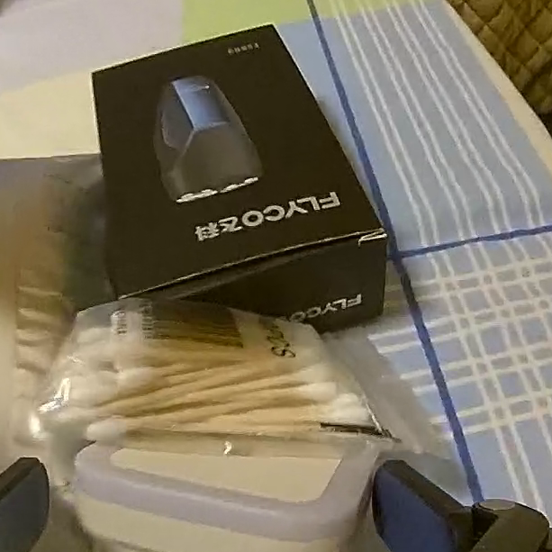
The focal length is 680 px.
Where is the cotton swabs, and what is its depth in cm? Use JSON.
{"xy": [213, 381], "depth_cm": 15.1}
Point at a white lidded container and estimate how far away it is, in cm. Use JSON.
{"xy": [222, 516], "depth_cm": 11.7}
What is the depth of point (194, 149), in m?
0.223
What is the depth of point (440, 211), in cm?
24.8
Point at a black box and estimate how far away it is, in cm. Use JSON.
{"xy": [231, 174], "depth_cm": 21.4}
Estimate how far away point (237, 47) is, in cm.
25.9
